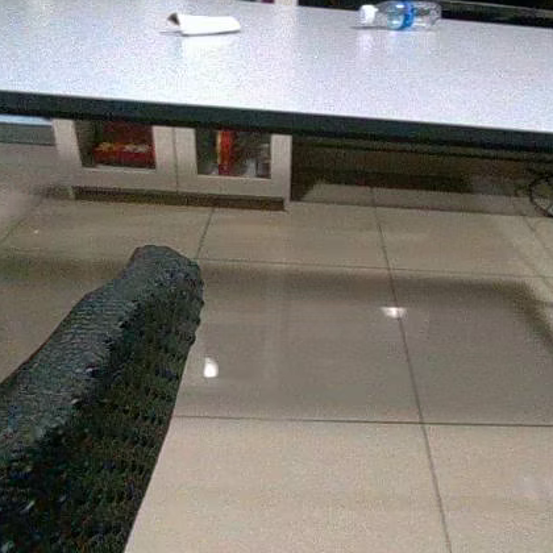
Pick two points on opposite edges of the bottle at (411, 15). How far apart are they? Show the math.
Physical span ~ 14.3 cm
Endpoints: (360, 15), (440, 15)
Apparent span = 440 - 360 = 80 px
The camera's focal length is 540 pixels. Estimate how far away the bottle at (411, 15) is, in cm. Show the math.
Distance = focal length * physical span / apparent span = 540 * 14.3 / 80 = 96.5 cm
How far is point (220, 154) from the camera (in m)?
1.61
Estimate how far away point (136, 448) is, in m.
0.07
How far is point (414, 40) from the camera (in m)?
0.85
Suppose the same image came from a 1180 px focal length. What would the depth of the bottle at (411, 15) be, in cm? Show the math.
Distance = focal length * physical span / apparent span = 1180 * 14.3 / 80 = 210.9 cm
